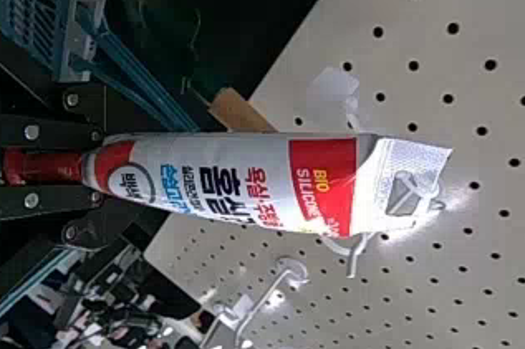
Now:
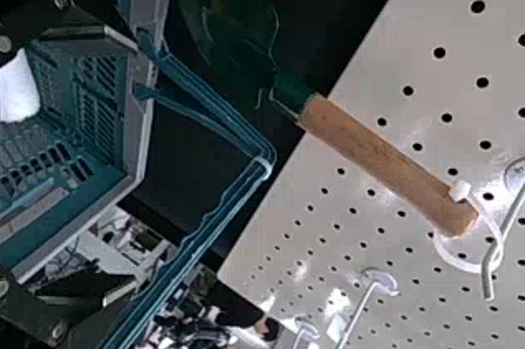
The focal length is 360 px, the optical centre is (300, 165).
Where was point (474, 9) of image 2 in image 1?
[375, 33]
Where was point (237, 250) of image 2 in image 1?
[164, 231]
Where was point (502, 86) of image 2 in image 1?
[395, 103]
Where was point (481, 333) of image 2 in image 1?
[376, 322]
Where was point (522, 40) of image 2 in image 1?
[411, 66]
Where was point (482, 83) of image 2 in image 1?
[381, 98]
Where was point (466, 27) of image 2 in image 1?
[368, 48]
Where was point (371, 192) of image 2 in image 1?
hidden
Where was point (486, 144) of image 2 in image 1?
hidden
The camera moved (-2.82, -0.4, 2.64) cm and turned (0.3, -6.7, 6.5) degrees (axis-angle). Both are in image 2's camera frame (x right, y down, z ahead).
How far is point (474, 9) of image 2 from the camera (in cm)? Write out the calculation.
In image 1: (375, 33)
Lens distortion: small
Without the rotation = (375, 33) rotated by (-0.3, 6.7, -6.5) degrees = (404, 21)
Shift in x = 404 - 474 = -70 px
Pixels from centre = 404 - 300 = 104 px
Depth = (focal length × move right - pixels from centre × move ahead) / shift = (360 × (-2.82) - 104 × 2.64) / (-70) = (-1015.2 - 274.56) / (-70) = -1289.76 / (-70) = 18.4 cm
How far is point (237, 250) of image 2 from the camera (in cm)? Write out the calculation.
In image 1: (164, 231)
Lens distortion: small
Without the rotation = (164, 231) rotated by (-0.3, 6.7, -6.5) degrees = (218, 243)
Shift in x = 218 - 237 = -19 px
Pixels from centre = 218 - 300 = -82 px
Depth = (focal length × move right - pixels from centre × move ahead) / shift = (360 × (-2.82) - (-82) × 2.64) / (-19) = (-1015.2 - (-216.48)) / (-19) = -798.72 / (-19) = 42.0 cm
